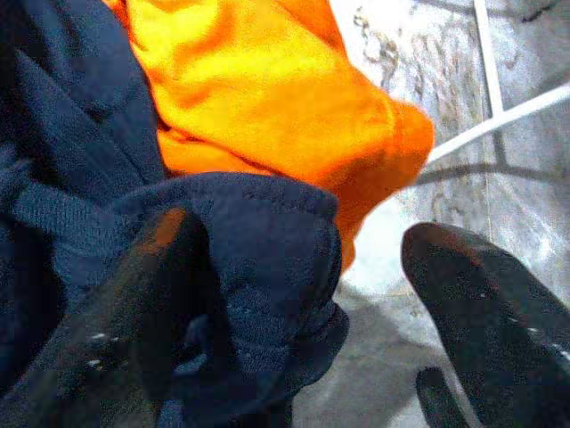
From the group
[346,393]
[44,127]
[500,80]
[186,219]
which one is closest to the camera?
[186,219]

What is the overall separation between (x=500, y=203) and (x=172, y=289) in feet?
2.694

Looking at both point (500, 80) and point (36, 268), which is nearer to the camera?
point (36, 268)

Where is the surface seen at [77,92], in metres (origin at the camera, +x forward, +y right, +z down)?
(0.128, -0.076, -0.044)

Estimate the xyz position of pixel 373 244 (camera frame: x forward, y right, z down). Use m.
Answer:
(0.715, 0.167, 0.058)

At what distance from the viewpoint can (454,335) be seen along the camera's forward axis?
78mm

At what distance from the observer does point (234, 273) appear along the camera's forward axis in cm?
9.4

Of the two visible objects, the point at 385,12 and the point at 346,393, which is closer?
the point at 346,393

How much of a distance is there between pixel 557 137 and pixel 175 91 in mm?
920

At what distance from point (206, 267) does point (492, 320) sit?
0.218ft

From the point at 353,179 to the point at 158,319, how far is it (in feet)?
0.263

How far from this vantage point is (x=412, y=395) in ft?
2.202

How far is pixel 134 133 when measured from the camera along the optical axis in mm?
127

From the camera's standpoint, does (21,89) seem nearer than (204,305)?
No

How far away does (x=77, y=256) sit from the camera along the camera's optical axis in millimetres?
98

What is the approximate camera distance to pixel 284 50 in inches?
4.84

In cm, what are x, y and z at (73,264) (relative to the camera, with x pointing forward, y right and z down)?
(9.9, -5.9, 1.3)

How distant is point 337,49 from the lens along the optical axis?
0.159 meters

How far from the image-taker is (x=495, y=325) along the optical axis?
0.063 metres

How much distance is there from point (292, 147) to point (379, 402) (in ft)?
2.237

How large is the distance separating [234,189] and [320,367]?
0.072 m

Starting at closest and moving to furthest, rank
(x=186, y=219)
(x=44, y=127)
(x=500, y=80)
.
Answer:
(x=186, y=219) < (x=44, y=127) < (x=500, y=80)

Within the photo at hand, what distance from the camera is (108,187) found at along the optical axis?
11.9cm
